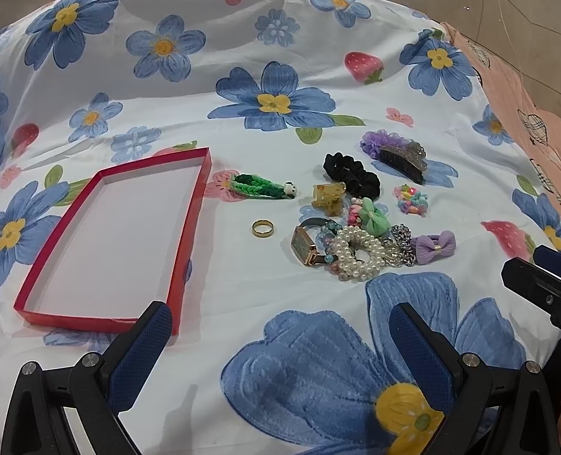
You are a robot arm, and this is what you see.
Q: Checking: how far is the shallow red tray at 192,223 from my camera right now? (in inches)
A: 10.5 inches
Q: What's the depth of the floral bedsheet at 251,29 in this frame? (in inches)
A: 19.4 inches
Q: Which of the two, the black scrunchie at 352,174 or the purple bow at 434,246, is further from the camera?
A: the black scrunchie
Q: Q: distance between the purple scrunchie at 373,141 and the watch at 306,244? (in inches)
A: 10.7 inches
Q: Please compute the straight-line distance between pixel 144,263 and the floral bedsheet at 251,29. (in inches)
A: 22.7 inches
